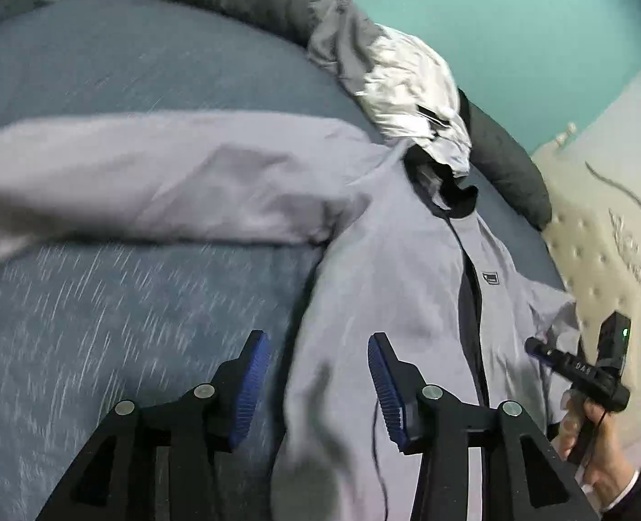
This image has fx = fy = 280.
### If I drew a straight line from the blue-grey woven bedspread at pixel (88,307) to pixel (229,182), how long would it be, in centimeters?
Around 11.6 centimeters.

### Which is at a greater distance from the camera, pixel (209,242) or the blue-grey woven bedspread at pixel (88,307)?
Pixel (209,242), by depth.

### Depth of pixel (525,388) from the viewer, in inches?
Approximately 12.4 inches.

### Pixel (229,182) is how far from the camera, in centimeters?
Estimated at 16.9 centimeters.

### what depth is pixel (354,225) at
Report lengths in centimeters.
I'd say 22.7 centimeters.

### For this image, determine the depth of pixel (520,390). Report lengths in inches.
It's 12.1 inches away.

